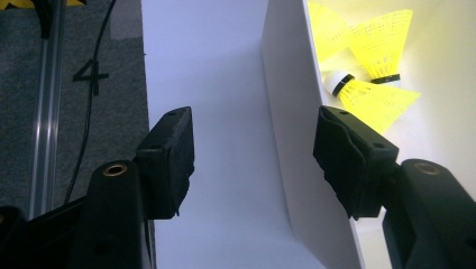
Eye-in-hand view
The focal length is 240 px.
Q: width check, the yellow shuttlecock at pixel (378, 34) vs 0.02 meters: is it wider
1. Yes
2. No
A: 1.
